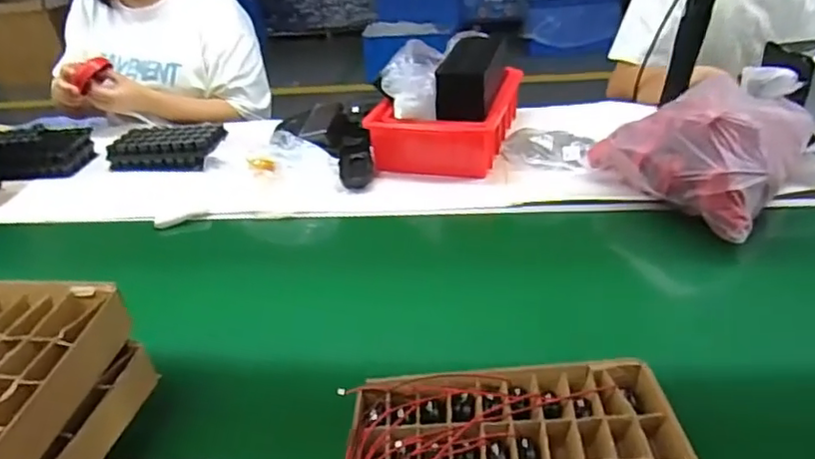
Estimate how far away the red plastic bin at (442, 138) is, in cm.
98.6
